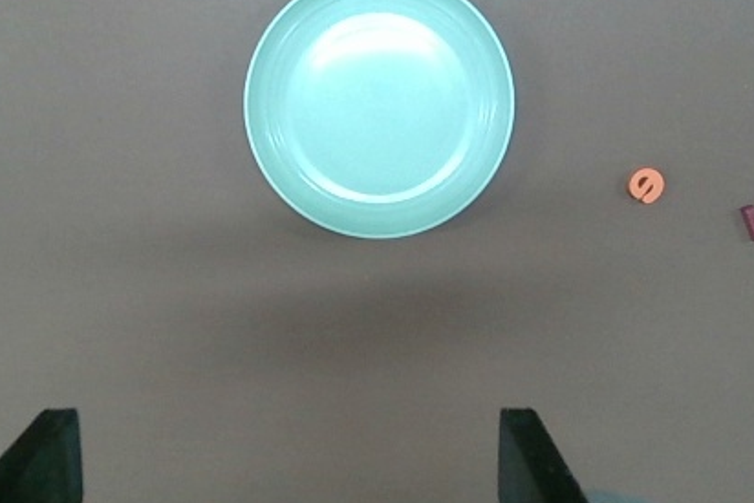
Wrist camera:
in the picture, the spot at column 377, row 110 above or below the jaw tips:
above
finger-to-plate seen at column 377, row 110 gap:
38.9 cm
